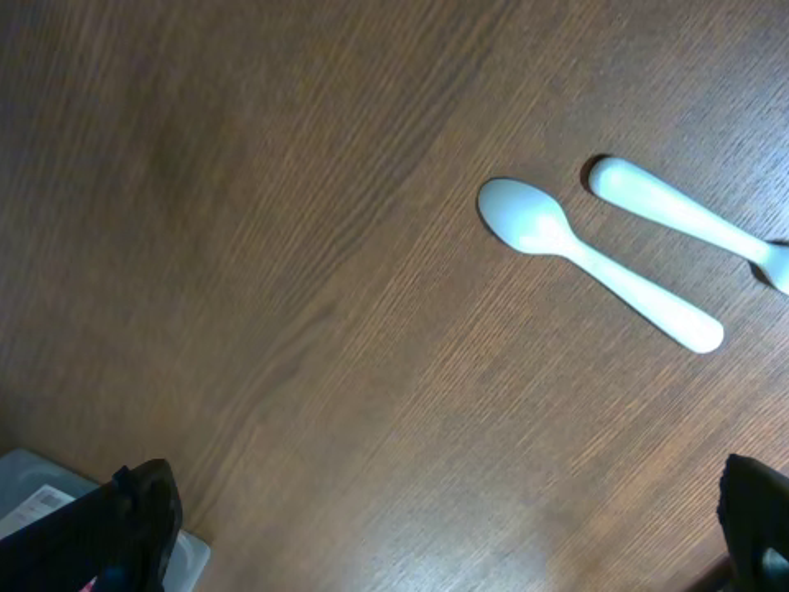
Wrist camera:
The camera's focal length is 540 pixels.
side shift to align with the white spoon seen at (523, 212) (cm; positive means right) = +4.5
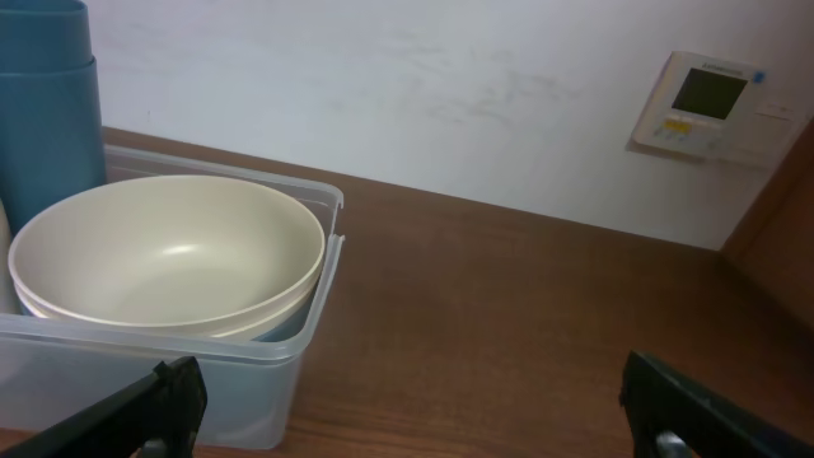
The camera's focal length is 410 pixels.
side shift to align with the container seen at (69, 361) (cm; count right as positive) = -14.7
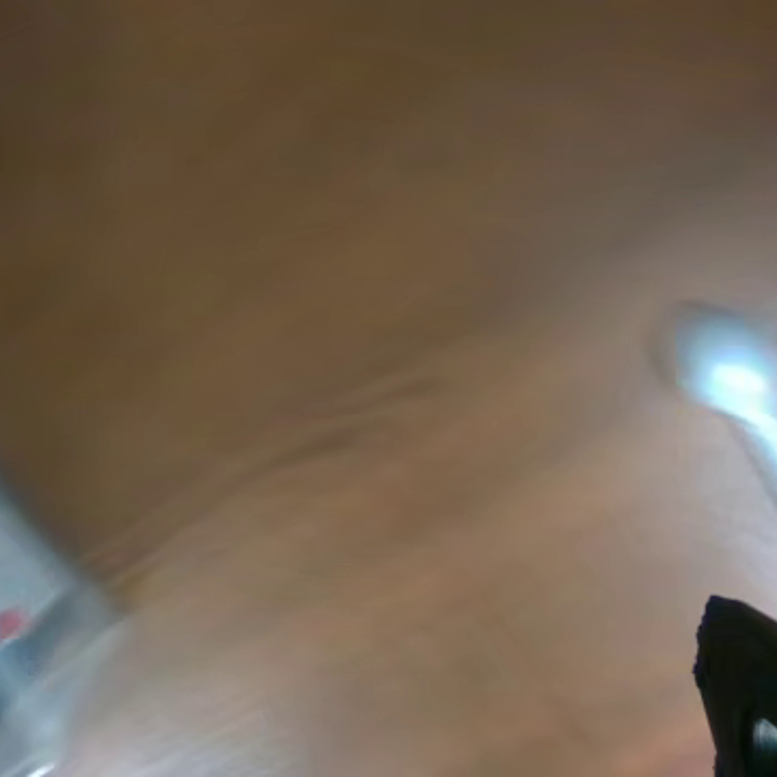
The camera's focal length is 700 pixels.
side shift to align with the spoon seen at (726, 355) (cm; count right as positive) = +17.5
